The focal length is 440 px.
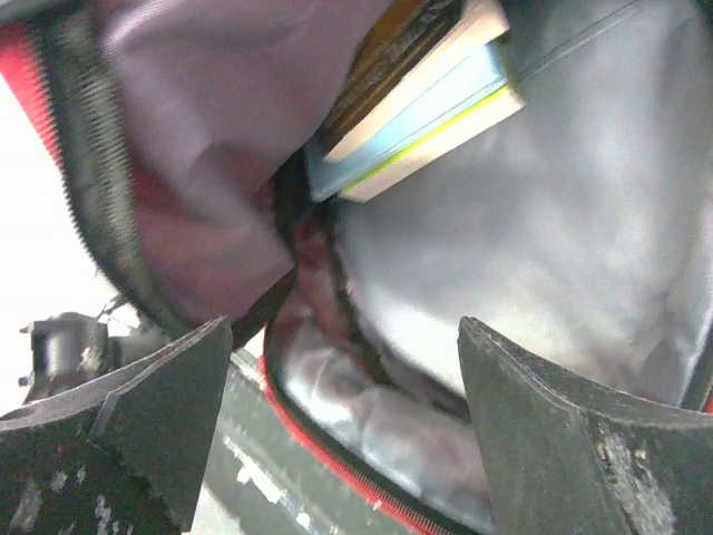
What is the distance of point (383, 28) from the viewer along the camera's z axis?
0.805ft

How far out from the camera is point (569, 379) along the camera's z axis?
0.293 ft

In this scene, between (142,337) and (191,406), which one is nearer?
(191,406)

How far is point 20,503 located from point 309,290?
27.5cm

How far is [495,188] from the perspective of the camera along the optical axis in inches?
10.78

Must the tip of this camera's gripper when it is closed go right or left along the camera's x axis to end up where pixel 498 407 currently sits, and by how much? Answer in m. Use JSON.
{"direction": "right", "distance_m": 0.039}

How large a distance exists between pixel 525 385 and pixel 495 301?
187mm

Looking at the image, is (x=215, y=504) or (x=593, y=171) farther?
(x=215, y=504)

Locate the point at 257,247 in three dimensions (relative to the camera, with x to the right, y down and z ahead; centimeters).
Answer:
(-5.5, -1.2, 23.6)

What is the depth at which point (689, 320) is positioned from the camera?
0.20 m

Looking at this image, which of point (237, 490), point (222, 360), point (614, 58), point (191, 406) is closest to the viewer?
point (191, 406)

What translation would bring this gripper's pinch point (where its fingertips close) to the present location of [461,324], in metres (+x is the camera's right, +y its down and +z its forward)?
(0.039, -0.002, -0.007)

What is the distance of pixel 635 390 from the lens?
0.21 metres

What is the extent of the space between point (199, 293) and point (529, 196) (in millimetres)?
194

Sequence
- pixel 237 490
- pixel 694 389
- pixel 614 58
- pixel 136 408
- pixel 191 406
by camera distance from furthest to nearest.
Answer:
pixel 237 490
pixel 614 58
pixel 694 389
pixel 191 406
pixel 136 408

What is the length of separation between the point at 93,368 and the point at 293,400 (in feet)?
0.87

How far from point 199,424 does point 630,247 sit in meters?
0.22

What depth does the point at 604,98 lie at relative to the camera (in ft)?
0.78

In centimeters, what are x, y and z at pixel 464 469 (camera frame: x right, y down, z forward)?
(5.1, 9.7, 21.2)

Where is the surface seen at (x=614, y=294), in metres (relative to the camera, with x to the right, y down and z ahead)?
(0.133, 0.013, 0.226)

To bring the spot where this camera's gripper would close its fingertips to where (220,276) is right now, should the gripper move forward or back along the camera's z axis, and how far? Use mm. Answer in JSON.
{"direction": "forward", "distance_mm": 76}

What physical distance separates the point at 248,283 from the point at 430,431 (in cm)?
12.8

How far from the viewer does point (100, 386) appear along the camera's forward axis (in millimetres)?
91

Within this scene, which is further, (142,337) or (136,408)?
(142,337)

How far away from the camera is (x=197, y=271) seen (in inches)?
8.34

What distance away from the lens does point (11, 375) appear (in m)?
0.37

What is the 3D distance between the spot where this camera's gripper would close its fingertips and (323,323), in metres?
0.17
